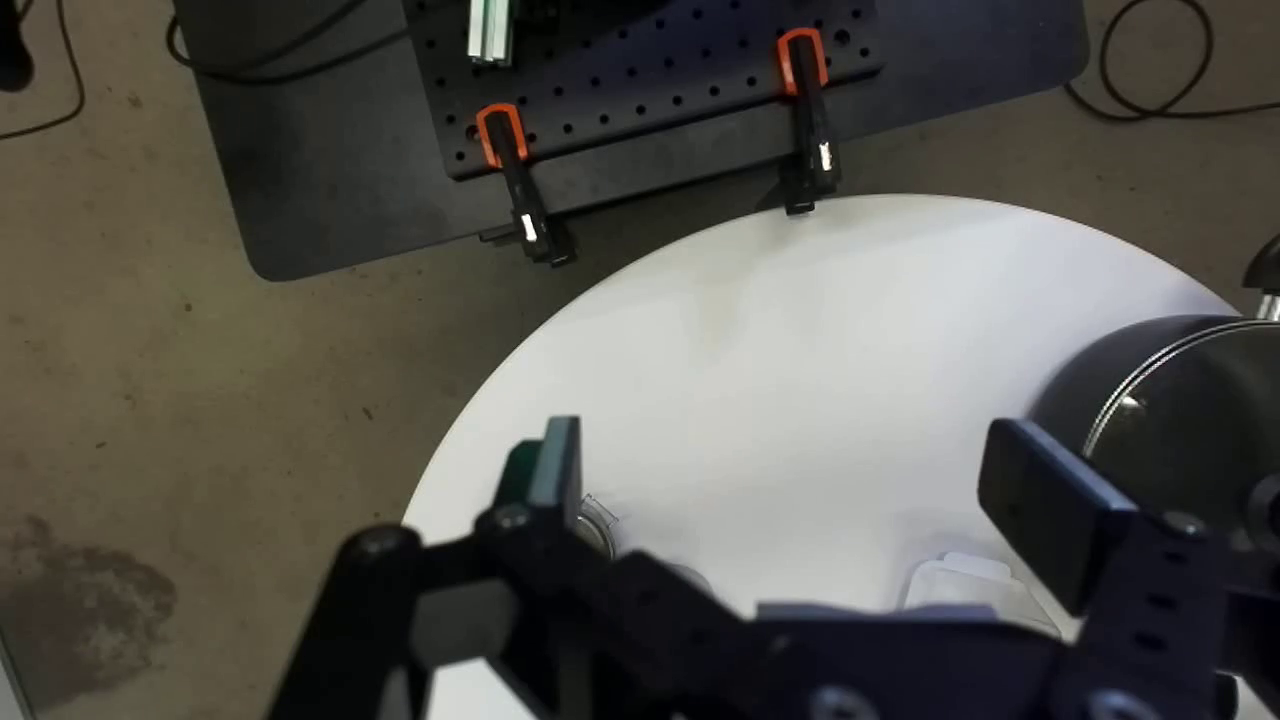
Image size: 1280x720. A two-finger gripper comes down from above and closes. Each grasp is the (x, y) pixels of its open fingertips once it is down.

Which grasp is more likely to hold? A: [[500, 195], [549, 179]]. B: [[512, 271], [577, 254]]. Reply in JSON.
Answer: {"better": "A", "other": "slips"}

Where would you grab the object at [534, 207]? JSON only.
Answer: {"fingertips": [[498, 191], [548, 175]]}

